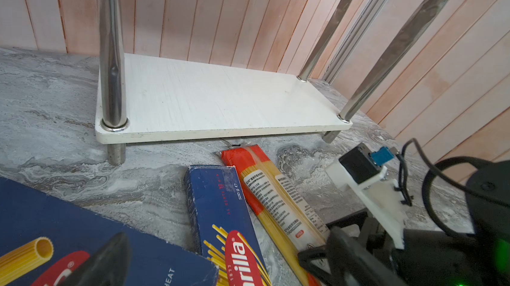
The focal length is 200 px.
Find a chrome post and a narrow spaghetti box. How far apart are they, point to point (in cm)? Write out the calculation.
Chrome post: pixel (432, 4), depth ≈ 32.1 cm
Narrow spaghetti box: pixel (224, 235), depth ≈ 21.6 cm
Offset across the image ≈ 44.0 cm
Depth offset = 32.1 - 21.6 = 10.5 cm
Total distance = sqrt(offset across the image^2 + depth offset^2) = sqrt(44.0^2 + 10.5^2) = 45.2 cm
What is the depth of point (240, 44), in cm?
62.9
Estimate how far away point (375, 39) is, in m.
0.738
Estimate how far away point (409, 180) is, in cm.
49.5
